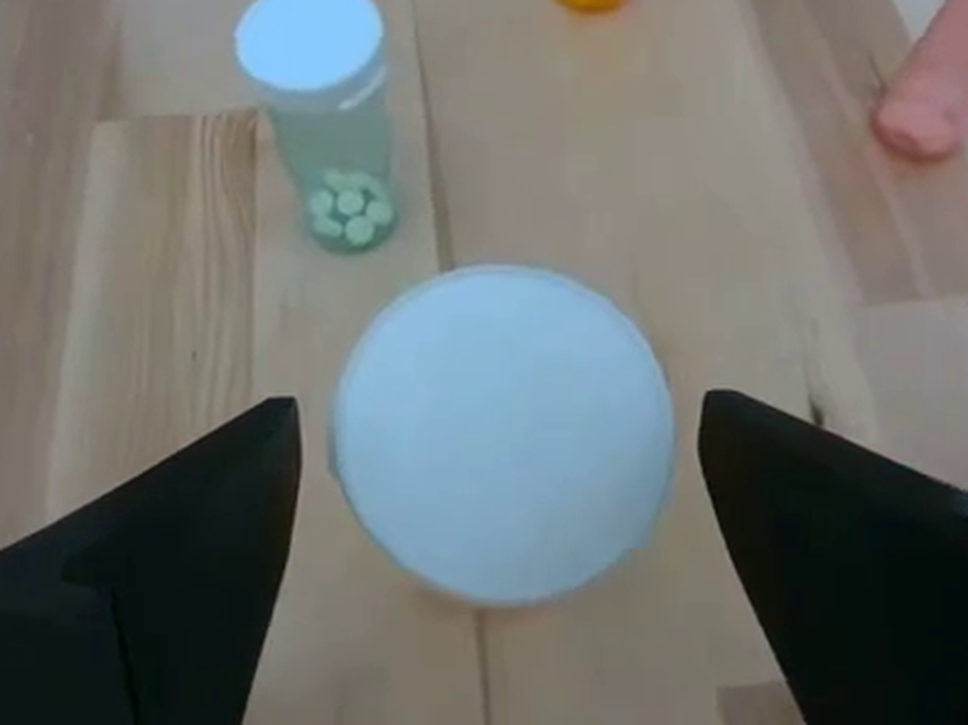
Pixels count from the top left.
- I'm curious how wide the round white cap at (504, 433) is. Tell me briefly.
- Close to 4.4 centimeters.
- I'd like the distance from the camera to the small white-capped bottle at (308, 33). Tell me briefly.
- Estimated at 14.2 centimeters.
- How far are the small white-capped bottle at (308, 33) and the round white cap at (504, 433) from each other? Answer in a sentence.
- I'd say 8.2 centimeters.
